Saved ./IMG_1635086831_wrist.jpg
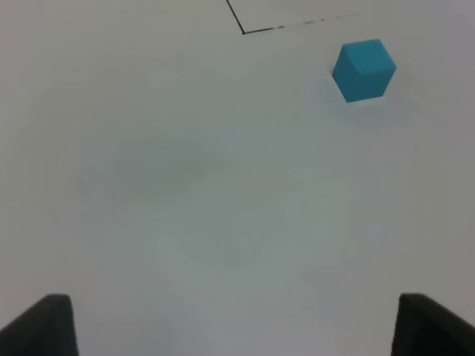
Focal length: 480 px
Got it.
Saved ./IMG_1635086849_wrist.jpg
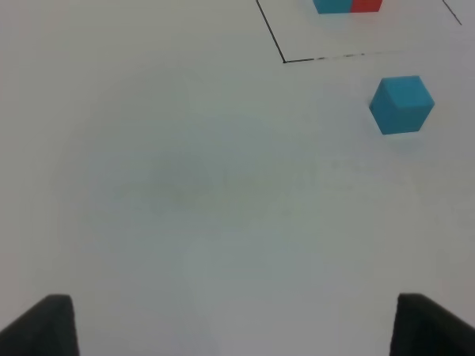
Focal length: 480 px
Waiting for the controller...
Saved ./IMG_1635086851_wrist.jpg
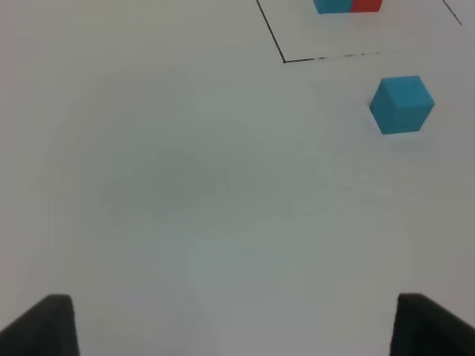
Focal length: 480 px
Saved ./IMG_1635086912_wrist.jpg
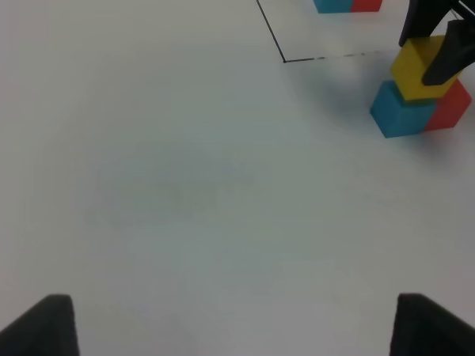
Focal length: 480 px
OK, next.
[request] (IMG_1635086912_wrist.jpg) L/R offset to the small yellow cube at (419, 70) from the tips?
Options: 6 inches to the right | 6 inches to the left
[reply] 6 inches to the right
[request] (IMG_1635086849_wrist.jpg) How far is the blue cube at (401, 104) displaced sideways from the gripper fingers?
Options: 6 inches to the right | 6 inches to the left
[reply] 6 inches to the right
